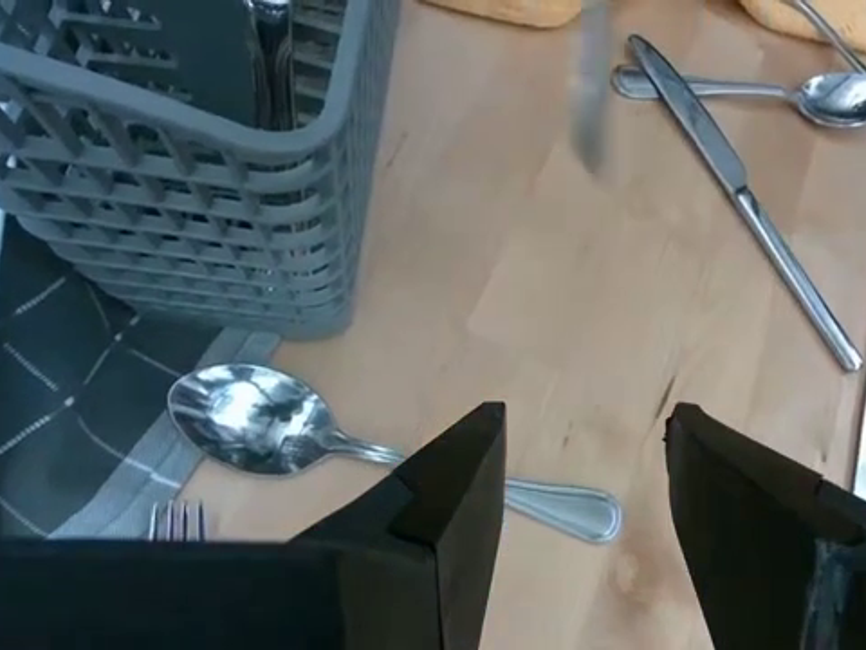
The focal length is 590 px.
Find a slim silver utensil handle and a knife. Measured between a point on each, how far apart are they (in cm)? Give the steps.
Slim silver utensil handle: at (780, 253), depth ≈ 31.6 cm
Knife: at (691, 114), depth ≈ 33.1 cm
Difference in the image plane ≈ 9.2 cm
Depth difference = 33.1 - 31.6 = 1.5 cm
Distance = √(difference in the image plane² + depth difference²) = √(9.2² + 1.5²) = 9.3 cm
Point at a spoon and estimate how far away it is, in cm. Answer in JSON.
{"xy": [249, 414], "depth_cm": 21.3}
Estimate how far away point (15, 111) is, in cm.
12.2
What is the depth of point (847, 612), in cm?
5.2
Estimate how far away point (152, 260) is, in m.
0.18
